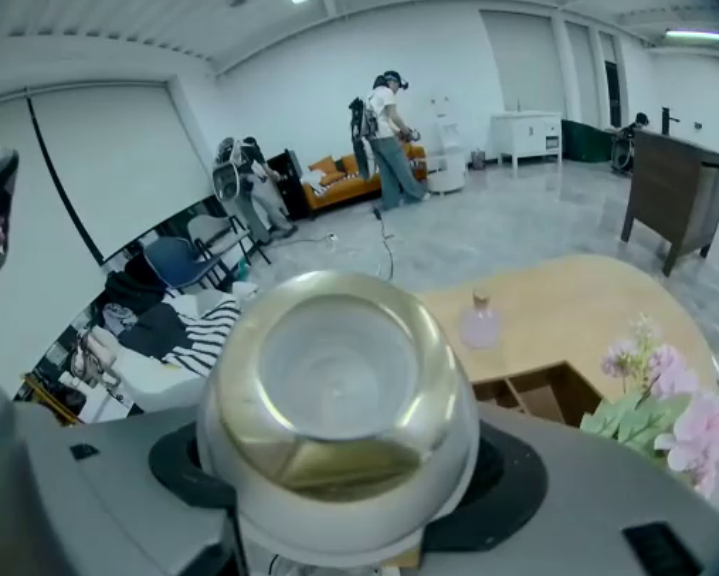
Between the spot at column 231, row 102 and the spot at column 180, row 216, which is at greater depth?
The spot at column 231, row 102 is more distant.

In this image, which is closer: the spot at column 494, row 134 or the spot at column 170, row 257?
The spot at column 170, row 257 is closer.

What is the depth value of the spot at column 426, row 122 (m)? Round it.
That's 2.7 metres.

